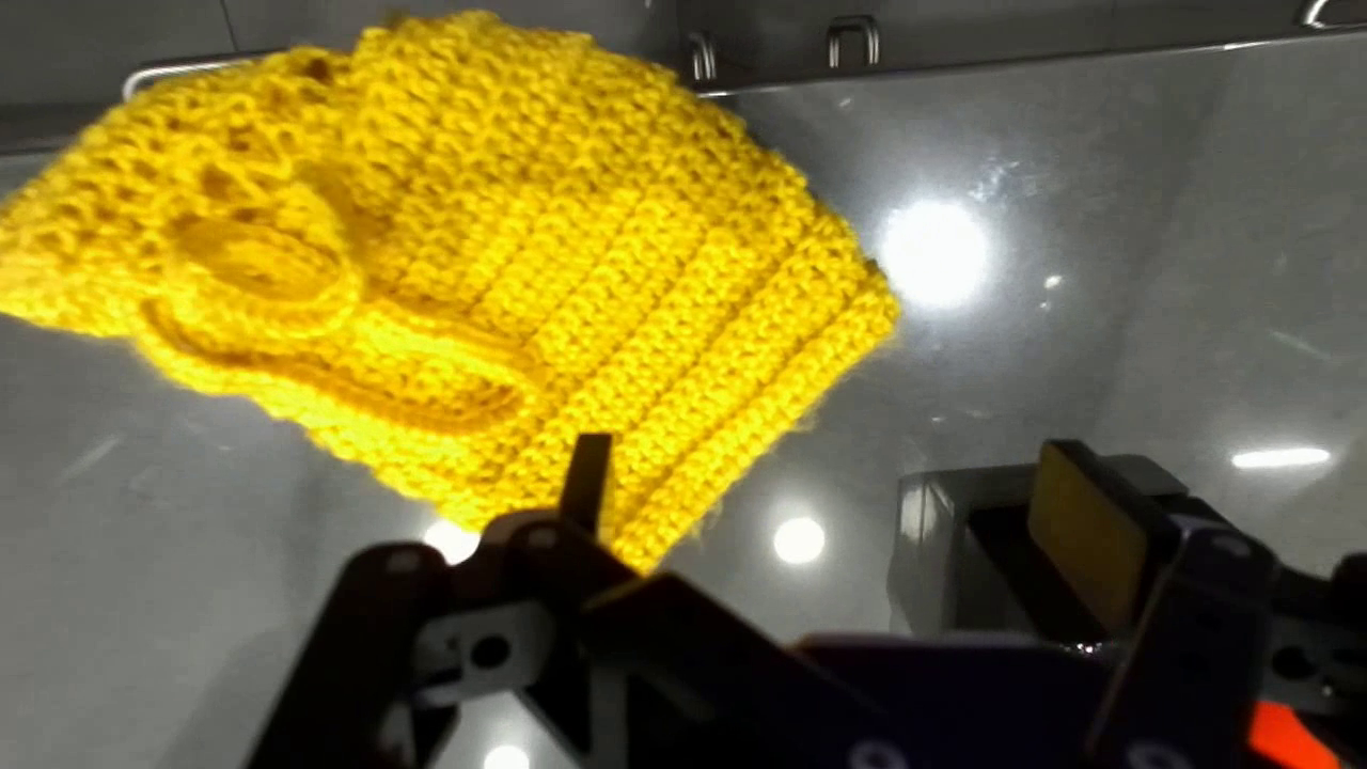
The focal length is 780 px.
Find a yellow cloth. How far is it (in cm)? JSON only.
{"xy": [555, 214], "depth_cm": 23.0}
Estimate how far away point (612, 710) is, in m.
0.097
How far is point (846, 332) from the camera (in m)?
0.247
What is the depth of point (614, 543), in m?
0.272
